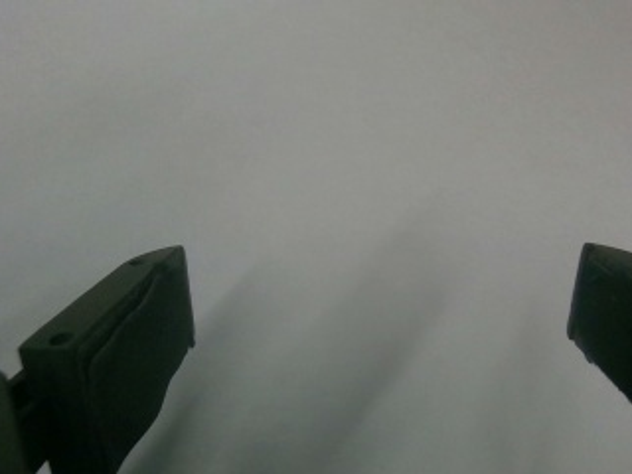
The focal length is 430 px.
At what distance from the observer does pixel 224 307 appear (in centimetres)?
12.5

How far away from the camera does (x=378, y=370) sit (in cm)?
12.4

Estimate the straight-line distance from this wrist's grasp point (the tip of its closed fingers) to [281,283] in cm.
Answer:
3.2

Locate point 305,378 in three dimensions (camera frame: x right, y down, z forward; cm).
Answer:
(-0.3, 4.0, 12.1)

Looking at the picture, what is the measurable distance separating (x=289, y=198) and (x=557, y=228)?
0.322ft

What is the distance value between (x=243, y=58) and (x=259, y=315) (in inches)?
3.79

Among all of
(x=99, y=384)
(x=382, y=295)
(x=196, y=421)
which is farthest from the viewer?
(x=382, y=295)

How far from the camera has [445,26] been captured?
0.601ft

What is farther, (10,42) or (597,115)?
(597,115)

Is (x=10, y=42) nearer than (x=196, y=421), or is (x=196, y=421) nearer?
(x=196, y=421)

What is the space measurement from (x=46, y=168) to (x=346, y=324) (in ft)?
0.335

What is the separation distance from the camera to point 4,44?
148 millimetres

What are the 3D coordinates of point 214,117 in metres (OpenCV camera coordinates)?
(-0.035, -0.041, 0.149)

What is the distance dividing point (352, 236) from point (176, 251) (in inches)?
2.54

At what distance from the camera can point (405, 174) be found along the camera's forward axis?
15.1cm

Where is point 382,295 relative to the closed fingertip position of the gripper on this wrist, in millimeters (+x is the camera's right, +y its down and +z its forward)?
(5, 11, 20)

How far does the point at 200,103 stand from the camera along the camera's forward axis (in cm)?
15.0

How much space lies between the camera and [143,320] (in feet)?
0.242

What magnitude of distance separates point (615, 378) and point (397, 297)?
65mm

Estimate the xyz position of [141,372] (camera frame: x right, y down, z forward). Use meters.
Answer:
(-0.029, 0.023, 0.073)

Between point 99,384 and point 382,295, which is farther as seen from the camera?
point 382,295

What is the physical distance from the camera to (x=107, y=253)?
0.126 m

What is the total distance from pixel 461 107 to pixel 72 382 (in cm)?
15.7

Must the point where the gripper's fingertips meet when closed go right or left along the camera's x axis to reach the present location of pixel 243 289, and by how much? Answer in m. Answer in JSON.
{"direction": "left", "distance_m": 0.037}

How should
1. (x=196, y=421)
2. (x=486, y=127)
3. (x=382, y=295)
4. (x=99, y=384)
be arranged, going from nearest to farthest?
(x=99, y=384)
(x=196, y=421)
(x=382, y=295)
(x=486, y=127)

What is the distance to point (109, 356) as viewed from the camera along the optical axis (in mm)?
65

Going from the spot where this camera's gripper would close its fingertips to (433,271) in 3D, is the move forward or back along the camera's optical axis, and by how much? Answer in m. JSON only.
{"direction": "forward", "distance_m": 0.026}
